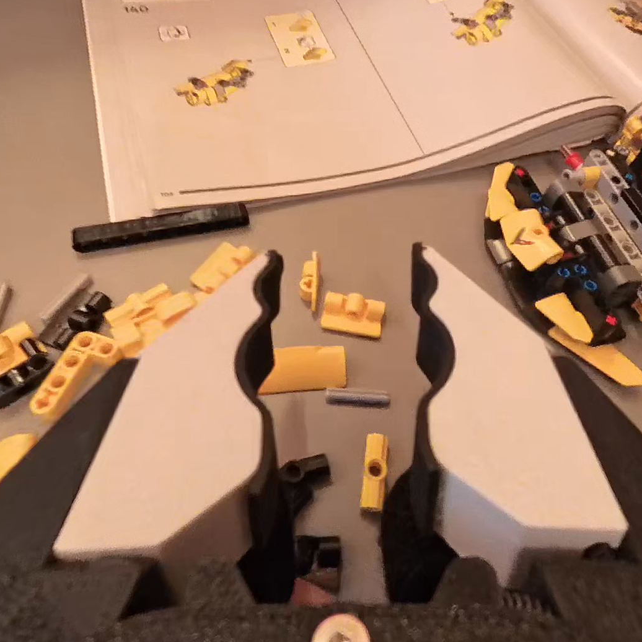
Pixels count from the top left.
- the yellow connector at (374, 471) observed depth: 0.17 meters.
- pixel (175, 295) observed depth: 0.19 meters.
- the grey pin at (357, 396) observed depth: 0.18 meters.
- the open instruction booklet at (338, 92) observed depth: 0.27 meters.
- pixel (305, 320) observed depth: 0.20 meters.
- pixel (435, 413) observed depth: 0.08 meters.
